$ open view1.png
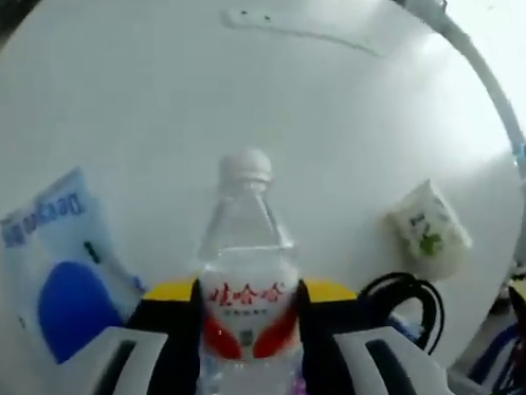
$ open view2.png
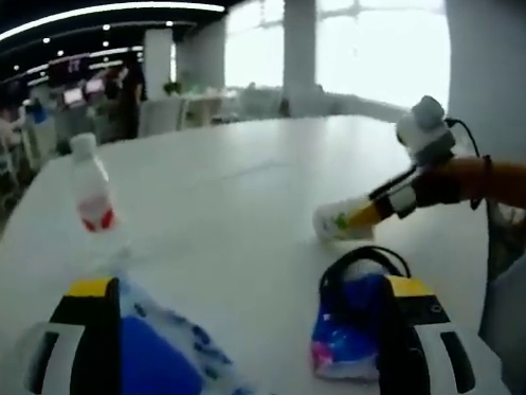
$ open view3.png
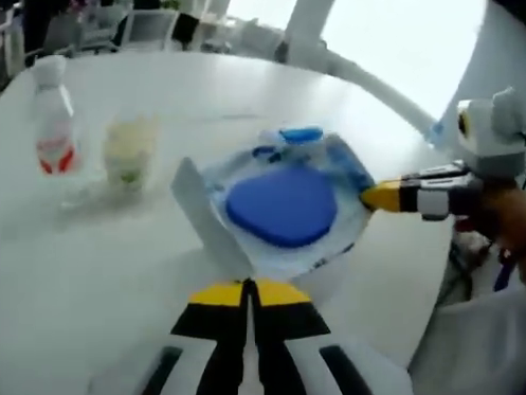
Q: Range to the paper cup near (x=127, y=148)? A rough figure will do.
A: 20 centimeters.
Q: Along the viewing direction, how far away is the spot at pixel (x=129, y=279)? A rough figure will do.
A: 18 centimeters.
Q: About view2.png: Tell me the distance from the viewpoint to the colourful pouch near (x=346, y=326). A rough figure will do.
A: 18 centimeters.
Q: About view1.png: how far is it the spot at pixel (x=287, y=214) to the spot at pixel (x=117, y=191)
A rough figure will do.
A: 13 centimeters.
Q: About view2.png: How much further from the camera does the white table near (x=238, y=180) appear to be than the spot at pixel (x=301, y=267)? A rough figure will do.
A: 23 centimeters.
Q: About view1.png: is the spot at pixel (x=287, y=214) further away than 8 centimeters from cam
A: Yes.
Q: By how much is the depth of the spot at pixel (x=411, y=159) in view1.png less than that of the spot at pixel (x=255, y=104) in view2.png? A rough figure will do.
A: 227 centimeters.
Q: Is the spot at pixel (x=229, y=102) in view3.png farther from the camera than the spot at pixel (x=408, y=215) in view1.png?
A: Yes.
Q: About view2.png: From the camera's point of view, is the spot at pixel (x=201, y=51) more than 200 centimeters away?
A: Yes.
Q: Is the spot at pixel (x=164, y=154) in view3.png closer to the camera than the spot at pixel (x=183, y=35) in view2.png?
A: Yes.
